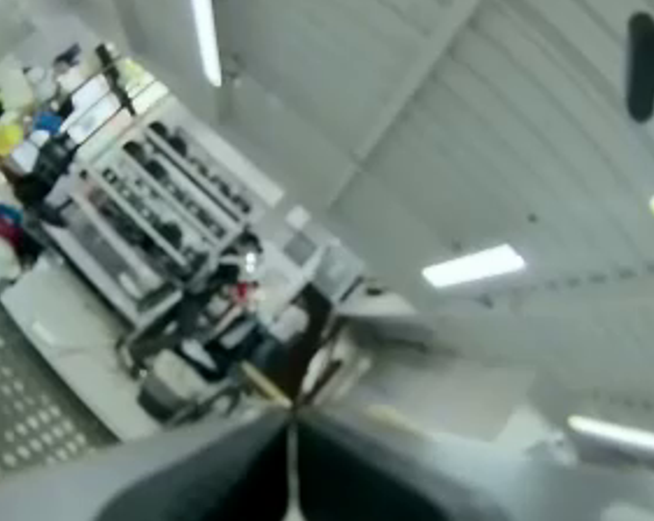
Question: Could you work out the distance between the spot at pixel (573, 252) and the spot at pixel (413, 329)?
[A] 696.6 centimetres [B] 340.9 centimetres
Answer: [B] 340.9 centimetres

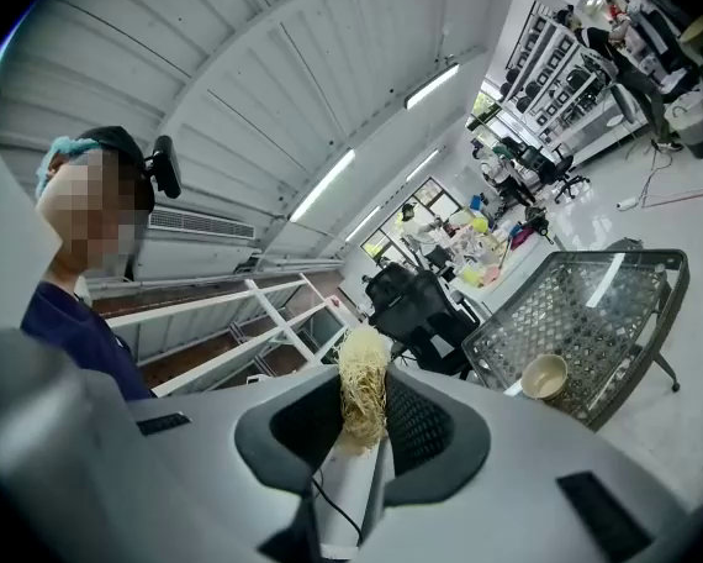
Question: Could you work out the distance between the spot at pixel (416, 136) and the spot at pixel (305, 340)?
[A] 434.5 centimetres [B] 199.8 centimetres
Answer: [A] 434.5 centimetres

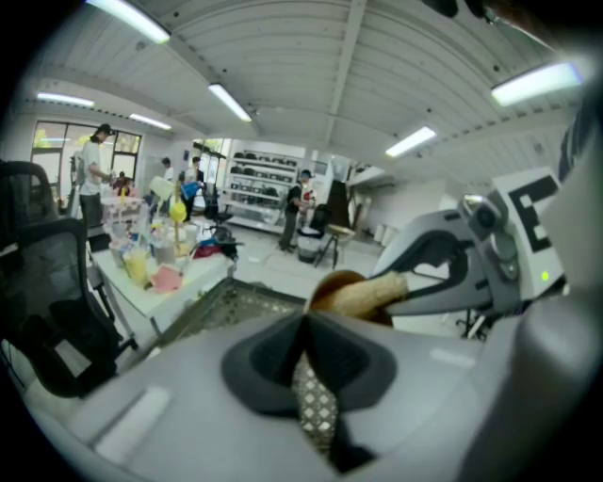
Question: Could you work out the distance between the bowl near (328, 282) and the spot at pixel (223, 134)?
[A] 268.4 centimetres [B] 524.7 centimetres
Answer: [B] 524.7 centimetres

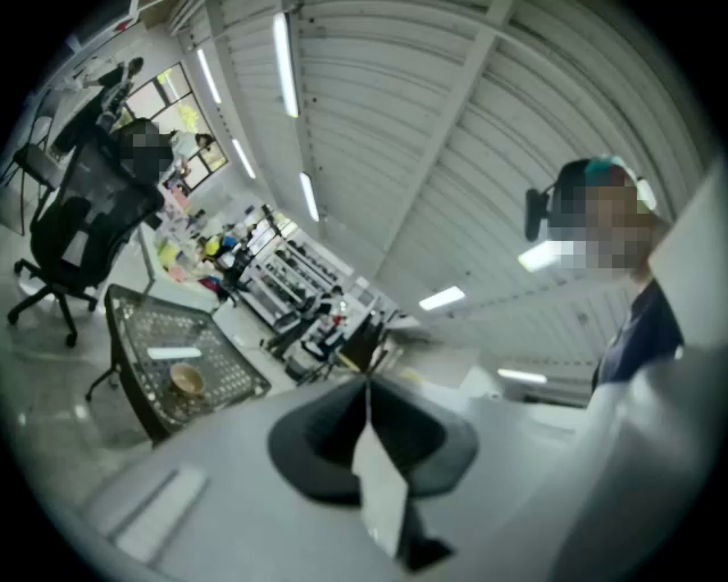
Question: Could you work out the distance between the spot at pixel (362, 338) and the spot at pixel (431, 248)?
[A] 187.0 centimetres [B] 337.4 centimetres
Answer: [B] 337.4 centimetres

